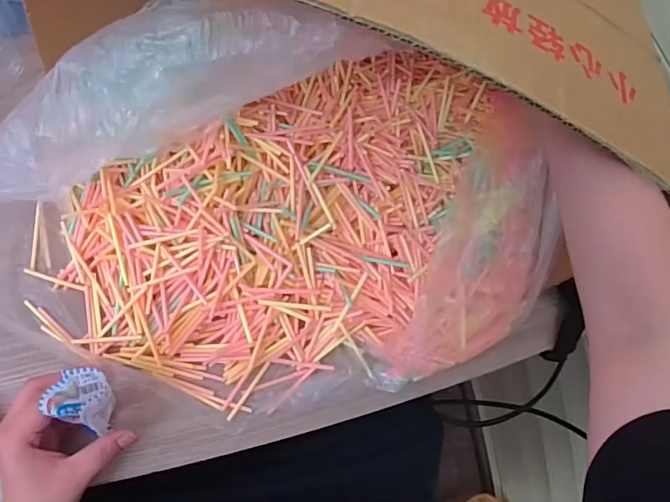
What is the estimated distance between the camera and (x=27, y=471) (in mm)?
293

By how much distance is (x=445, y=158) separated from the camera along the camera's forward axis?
50.9 centimetres

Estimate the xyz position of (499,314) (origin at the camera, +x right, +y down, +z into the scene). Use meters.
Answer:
(0.167, 0.057, 0.499)

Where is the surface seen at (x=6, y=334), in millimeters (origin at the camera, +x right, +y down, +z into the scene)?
(-272, 66, 368)

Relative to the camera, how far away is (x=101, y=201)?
16.26 inches

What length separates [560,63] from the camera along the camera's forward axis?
0.297m

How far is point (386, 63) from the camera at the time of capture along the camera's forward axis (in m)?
0.511

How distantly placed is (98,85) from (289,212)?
19.5 cm

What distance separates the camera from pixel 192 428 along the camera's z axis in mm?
401

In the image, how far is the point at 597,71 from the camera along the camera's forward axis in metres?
0.308

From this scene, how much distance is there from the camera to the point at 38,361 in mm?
375

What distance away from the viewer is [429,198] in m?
0.499

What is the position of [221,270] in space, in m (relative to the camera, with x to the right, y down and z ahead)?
(-0.095, 0.016, 0.431)
